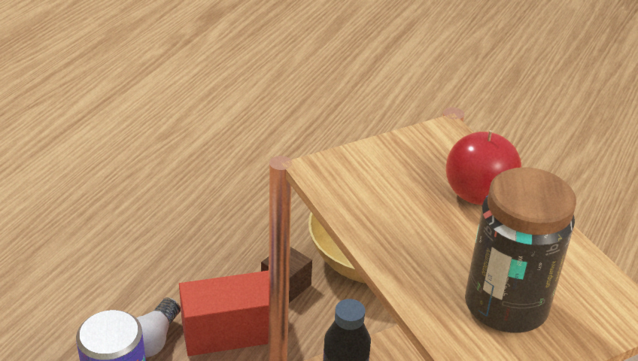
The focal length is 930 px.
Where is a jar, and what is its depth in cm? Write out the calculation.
Position in the image: (520, 249)
Edges: (496, 328), (541, 169)
Size in pixels = sqrt((541 - 496)^2 + (328 - 169)^2) = 165 px
Real size ≈ 12.6 cm
Depth = focal length * real size / size in pixels = 930 * 12.6 / 165 = 71.0 cm
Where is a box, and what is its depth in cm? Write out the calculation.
Position in the image: (225, 313)
Edges: (222, 276), (232, 349)
Size in pixels = sqrt((232 - 222)^2 + (349 - 276)^2) = 74 px
Real size ≈ 8.5 cm
Depth = focal length * real size / size in pixels = 930 * 8.5 / 74 = 106.8 cm
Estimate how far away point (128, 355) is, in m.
0.927
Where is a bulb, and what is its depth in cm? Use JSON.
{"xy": [158, 325], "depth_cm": 105.5}
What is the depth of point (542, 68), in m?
1.594
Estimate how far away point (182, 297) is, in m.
1.056
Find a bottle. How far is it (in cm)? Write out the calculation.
Position in the image: (347, 334)
Edges: (328, 329), (366, 329)
Size in pixels = 366 - 328 = 38 px
Real size ≈ 3.9 cm
Depth = focal length * real size / size in pixels = 930 * 3.9 / 38 = 95.4 cm
